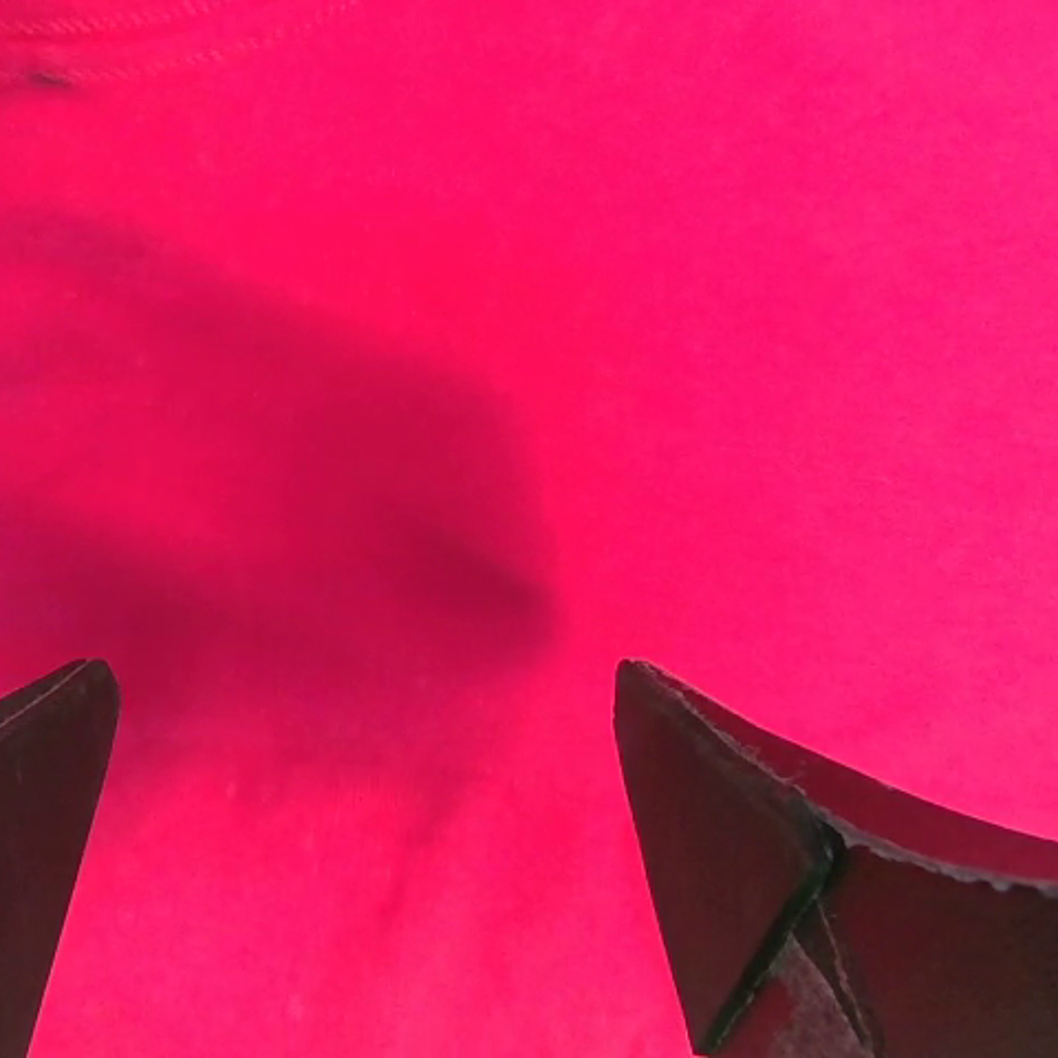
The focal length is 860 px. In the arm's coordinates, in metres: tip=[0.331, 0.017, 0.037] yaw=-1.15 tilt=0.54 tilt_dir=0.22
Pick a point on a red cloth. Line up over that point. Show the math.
Red cloth: at (358, 369)
Spot straight below the gripper: (352, 628)
Gap right in the image: about 0.002 m
Gap up in the image: about 0.051 m
Image right, in the arm's axes = (cos(yaw), sin(yaw)) = (cos(-1.15), sin(-1.15)) = (0.408, -0.913)
Image up, in the arm's axes = (-sin(yaw), cos(yaw)) = (0.913, 0.408)
Move = gap right * image right + gap up * image up = 0.002 * (0.408, -0.913) + 0.051 * (0.913, 0.408) = (0.047, 0.019) m
New position = tip + move = (0.331, 0.017) + (0.047, 0.019) = (0.378, 0.036) m
Length of the move = sqrt(0.047^2 + 0.019^2) = 0.051 m
Lined up before moving (within 0.02 m)? 0.051 >= 0.02, so no
